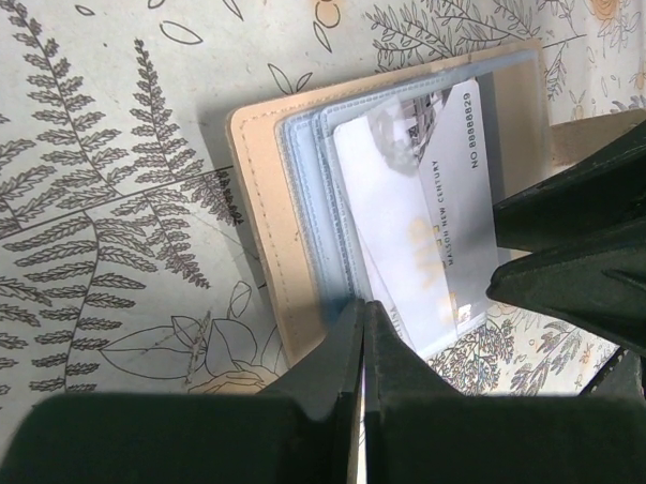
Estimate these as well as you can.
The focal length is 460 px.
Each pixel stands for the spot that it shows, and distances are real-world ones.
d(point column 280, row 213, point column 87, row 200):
2 inches
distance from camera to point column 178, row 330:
5 inches
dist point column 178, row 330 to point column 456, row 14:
6 inches
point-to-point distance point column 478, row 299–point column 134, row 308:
5 inches
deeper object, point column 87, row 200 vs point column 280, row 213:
point column 280, row 213
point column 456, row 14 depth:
7 inches
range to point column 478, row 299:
7 inches
